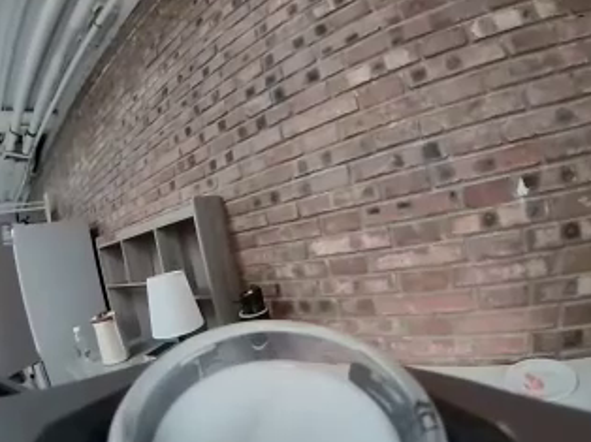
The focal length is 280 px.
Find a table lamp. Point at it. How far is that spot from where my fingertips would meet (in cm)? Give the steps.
Where the fingertips would meet: pixel (249, 360), depth ≈ 10.7 cm
Table lamp: pixel (175, 318), depth ≈ 75.9 cm
Forward = object depth - fingertip depth = 75.9 - 10.7 = 65.2 cm
Right of the fingertips ≈ -25.0 cm
Down from the fingertips ≈ 20.7 cm
Total distance = √(forward² + right² + down²) = √(65.2² + (-25.0)² + 20.7²) = 72.8 cm
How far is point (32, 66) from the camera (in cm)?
140.6
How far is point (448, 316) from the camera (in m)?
0.595
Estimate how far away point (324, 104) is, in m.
0.727
